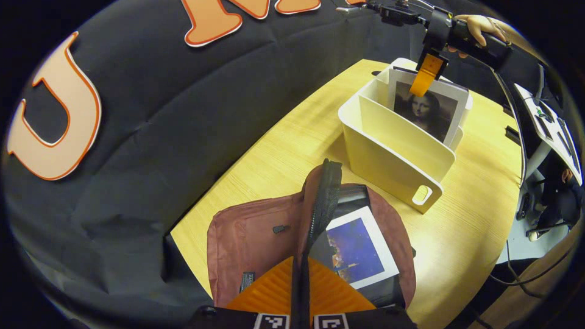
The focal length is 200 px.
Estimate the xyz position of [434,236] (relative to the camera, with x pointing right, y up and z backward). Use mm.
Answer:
(311, -166, -312)

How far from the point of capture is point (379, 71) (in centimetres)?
75.0

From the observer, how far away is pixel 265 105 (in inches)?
21.02

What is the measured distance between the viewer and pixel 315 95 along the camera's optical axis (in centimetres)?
71.3

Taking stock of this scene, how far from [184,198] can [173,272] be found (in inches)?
10.42

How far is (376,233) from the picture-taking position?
319 millimetres

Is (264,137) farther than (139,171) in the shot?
Yes

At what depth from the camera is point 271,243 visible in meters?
0.336

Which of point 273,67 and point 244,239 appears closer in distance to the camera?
point 244,239

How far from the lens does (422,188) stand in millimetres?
368

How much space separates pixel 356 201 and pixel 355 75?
68.1 cm

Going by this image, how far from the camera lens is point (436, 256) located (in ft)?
0.931

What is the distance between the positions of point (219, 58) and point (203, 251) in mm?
551

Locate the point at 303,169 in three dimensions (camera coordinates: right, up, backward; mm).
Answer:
(29, -14, -526)

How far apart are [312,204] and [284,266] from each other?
0.210ft

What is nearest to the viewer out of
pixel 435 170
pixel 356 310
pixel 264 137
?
pixel 356 310

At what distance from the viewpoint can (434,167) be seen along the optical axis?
1.126ft

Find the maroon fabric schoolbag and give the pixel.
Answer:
(246, 240)
